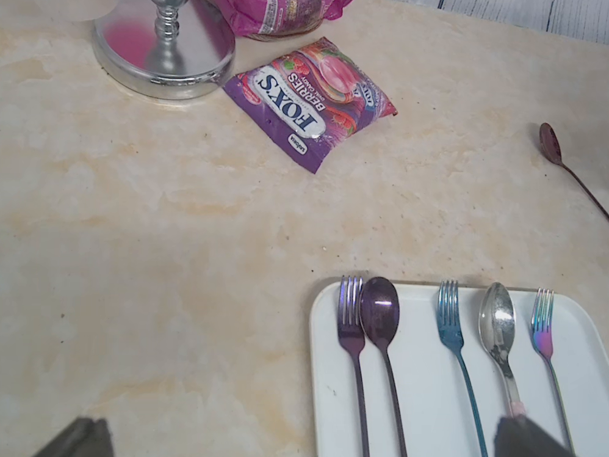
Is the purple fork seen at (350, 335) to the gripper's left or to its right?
Right, that's it.
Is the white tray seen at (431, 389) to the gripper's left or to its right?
Right, that's it.
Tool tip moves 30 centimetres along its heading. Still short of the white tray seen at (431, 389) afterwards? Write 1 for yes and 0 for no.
0
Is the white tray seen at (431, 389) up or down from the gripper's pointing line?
Move down.
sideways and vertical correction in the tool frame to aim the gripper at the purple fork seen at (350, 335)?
It's 5.4 centimetres right and 16.2 centimetres down.
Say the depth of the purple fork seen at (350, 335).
Around 33.1 centimetres.
